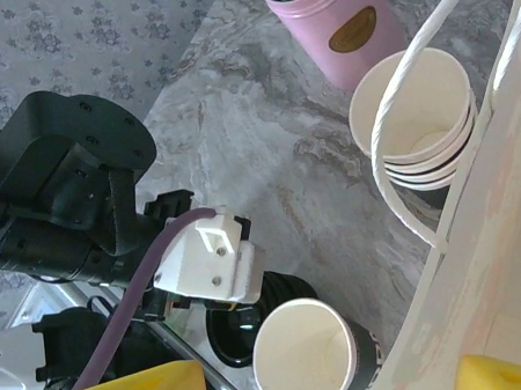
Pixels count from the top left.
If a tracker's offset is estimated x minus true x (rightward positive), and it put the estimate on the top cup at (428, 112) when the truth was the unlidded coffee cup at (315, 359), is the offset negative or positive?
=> Positive.
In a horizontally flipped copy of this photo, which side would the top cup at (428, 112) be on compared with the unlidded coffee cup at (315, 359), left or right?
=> Left.
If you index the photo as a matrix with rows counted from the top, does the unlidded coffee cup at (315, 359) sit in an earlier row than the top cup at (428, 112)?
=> No.
